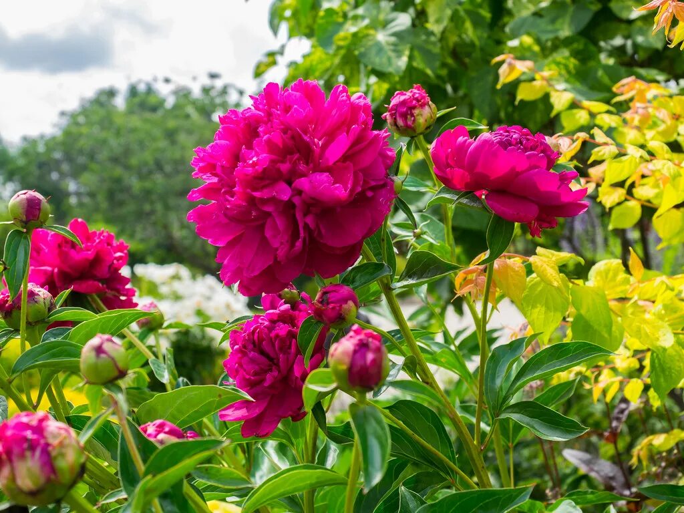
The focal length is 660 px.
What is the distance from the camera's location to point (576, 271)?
4.90 feet

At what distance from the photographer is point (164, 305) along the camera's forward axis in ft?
8.16

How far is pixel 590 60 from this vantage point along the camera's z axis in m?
1.43

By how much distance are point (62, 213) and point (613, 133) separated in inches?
446

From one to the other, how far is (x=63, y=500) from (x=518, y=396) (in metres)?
0.69

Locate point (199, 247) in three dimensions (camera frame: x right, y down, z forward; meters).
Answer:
(-1.90, -0.12, 8.84)

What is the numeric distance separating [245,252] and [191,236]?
337 inches

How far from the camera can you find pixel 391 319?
1.07m

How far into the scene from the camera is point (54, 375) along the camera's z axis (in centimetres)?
52

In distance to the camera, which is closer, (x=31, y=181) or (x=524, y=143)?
(x=524, y=143)

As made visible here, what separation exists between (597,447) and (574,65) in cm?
94

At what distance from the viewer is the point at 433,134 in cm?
153

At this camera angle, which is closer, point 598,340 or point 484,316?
point 484,316

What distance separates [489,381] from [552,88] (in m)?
0.68

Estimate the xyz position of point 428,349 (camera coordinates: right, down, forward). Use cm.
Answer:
(9, 10, 72)

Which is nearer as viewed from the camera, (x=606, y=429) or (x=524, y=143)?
(x=524, y=143)

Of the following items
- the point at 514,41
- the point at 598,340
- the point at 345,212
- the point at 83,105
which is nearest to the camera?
the point at 345,212

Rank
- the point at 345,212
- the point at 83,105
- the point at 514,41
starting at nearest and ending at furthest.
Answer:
the point at 345,212 < the point at 514,41 < the point at 83,105

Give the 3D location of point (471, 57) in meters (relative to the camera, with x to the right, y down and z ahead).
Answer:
(0.30, -0.46, 1.53)

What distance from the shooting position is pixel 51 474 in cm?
30

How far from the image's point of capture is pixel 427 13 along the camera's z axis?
152cm

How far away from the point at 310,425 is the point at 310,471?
137 mm

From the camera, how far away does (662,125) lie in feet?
3.11
